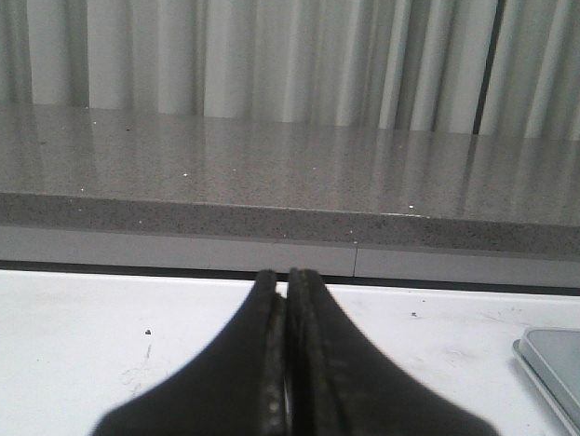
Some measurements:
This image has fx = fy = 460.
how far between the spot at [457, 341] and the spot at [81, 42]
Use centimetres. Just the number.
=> 102.7
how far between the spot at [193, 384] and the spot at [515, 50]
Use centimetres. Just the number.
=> 122.9
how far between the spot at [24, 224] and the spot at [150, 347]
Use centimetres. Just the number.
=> 23.1
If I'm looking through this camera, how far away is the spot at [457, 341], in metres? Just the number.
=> 0.469
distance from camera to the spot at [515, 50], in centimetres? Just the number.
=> 108.2
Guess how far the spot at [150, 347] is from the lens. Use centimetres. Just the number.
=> 42.6
